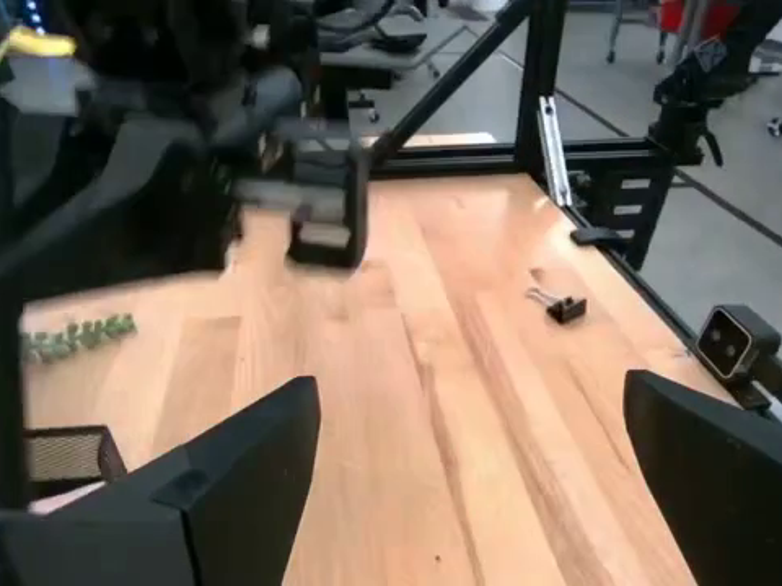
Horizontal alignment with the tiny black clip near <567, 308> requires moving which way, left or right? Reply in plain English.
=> The tiny black clip near <567, 308> is positioned to the gripper's right.
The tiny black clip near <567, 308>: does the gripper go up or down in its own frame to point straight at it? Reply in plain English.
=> To aim directly at the tiny black clip near <567, 308>, the end effector must shift, in its own frame, down.
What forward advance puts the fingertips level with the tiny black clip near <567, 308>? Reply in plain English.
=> Along the tool axis, the tiny black clip near <567, 308> sits beyond the tool tip by 0.341 m.
